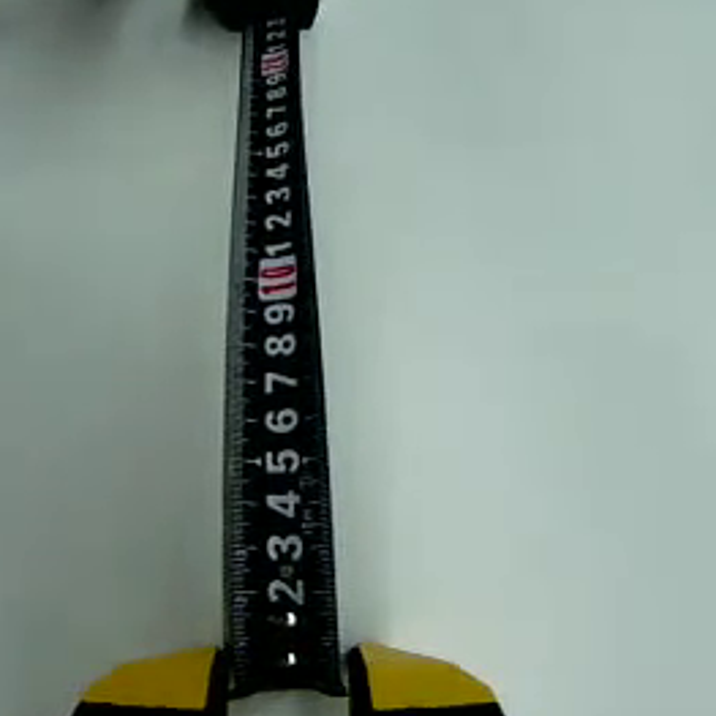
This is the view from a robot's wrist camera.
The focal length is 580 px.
width across the black tape measure at [281, 630]	2.3 centimeters
